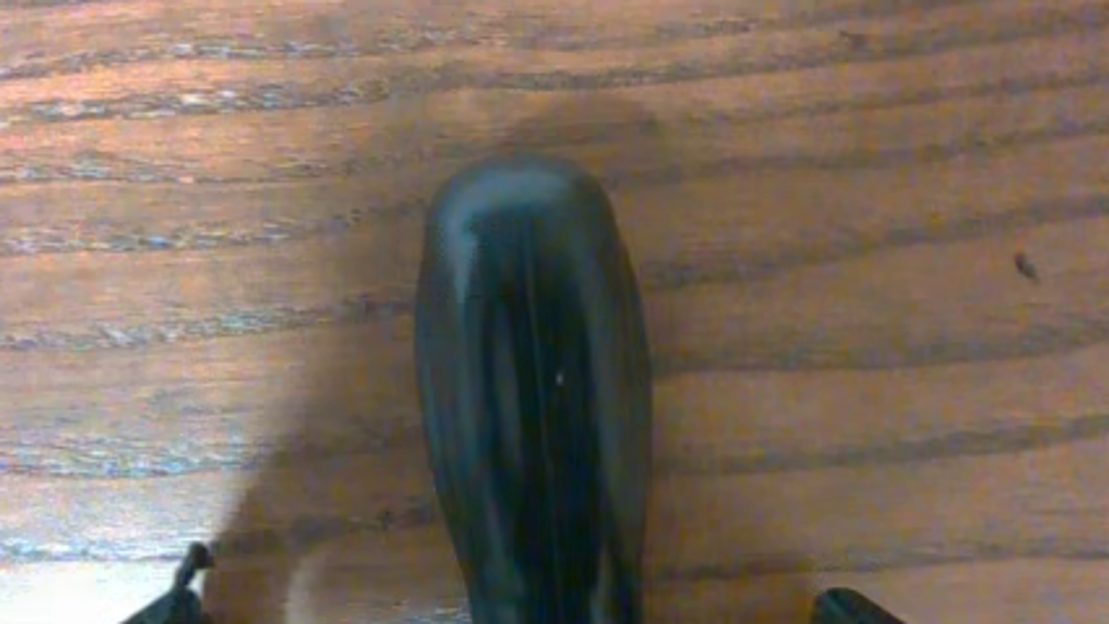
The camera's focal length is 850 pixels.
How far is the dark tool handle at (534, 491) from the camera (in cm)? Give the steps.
Real size ≈ 2.1 cm
Edge pixels: (439, 493), (645, 489)
Size in the image = √((645 − 439)² + (493 − 489)²) = 206 px
Distance = focal length × real size / size in the image = 850 × 2.1 / 206 = 8.7 cm
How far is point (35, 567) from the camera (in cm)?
9.9
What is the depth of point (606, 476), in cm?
8.2
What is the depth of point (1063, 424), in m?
0.098
